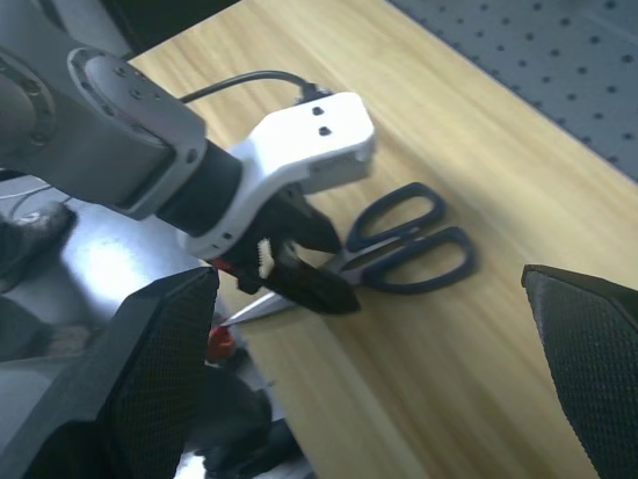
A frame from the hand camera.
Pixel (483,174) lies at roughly 13.6 in from the camera.
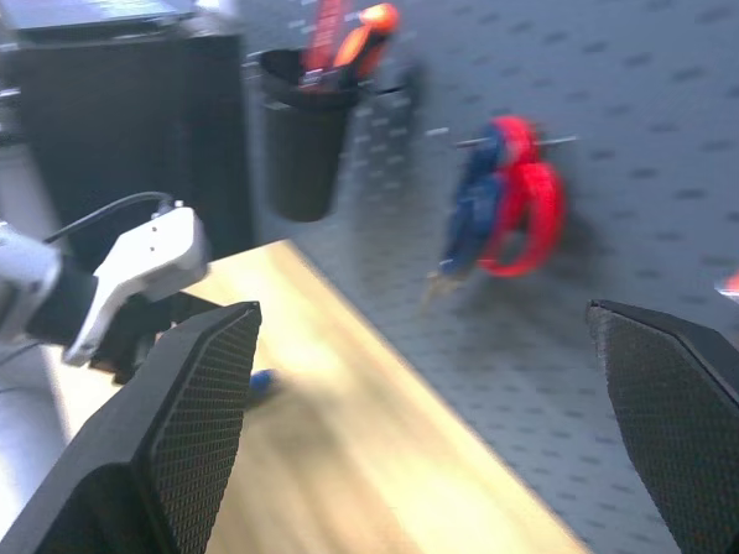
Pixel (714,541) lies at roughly 2.7 in from the camera.
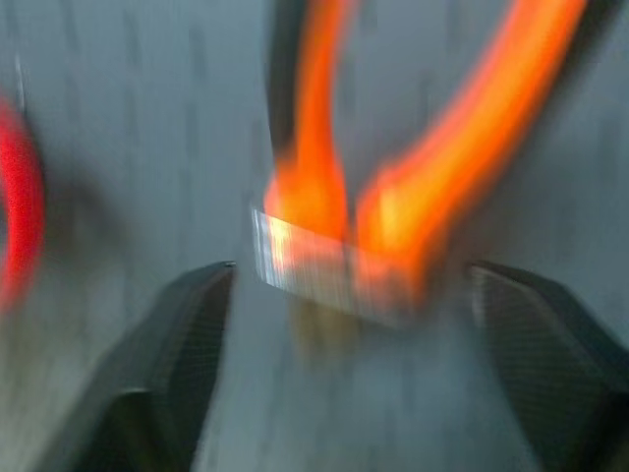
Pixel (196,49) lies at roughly 4.4 in from the camera.
